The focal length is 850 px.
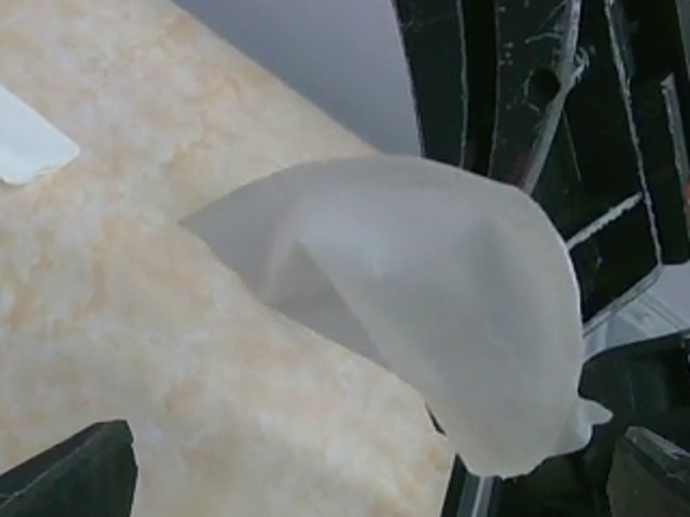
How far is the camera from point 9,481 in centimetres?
11.3

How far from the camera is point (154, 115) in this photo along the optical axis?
0.587 m

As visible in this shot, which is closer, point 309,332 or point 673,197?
point 673,197

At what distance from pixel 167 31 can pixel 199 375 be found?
30.0cm

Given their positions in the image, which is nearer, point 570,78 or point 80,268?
point 570,78

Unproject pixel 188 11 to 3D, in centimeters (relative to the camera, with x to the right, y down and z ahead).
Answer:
(-12.2, -19.1, 68.1)

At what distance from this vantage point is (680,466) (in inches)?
4.61

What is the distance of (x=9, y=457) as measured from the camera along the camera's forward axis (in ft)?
1.273

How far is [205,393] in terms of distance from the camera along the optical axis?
469 mm

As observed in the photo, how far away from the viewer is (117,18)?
2.064 feet

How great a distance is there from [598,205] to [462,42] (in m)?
0.054

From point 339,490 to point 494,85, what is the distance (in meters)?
0.320

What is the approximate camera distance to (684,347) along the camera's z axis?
45.2 centimetres

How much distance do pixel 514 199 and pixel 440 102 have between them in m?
0.080

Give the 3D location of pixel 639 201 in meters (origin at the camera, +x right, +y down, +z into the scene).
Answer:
(0.076, -0.014, 0.217)

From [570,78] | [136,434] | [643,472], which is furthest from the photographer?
[136,434]

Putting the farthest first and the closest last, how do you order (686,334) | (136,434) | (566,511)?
(566,511)
(686,334)
(136,434)

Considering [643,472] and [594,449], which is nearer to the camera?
[643,472]

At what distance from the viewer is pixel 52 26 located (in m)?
0.587

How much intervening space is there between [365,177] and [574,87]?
0.084 meters

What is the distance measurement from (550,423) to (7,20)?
20.72 inches

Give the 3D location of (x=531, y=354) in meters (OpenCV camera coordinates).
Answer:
(0.032, 0.017, 0.143)

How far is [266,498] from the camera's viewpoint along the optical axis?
0.447m
